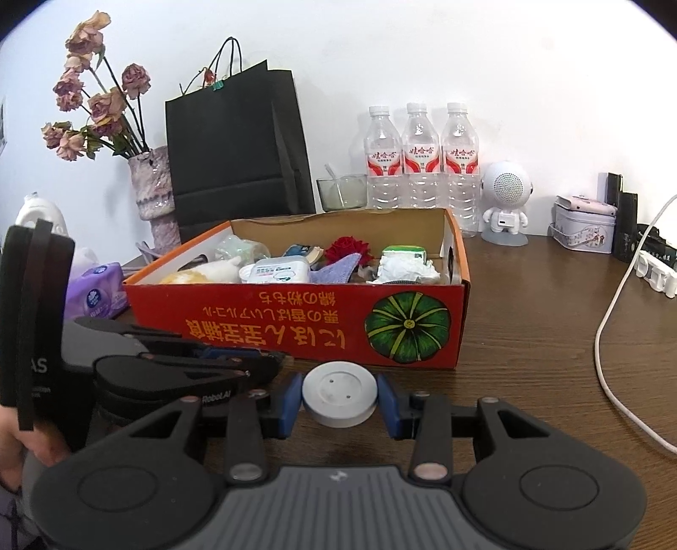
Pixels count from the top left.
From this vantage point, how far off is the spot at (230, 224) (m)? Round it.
0.46 m
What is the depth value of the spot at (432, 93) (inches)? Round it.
17 in
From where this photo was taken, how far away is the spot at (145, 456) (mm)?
54 mm
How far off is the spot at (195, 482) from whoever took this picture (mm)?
49 mm
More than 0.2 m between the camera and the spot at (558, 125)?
yep
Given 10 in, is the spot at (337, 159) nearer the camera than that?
nope
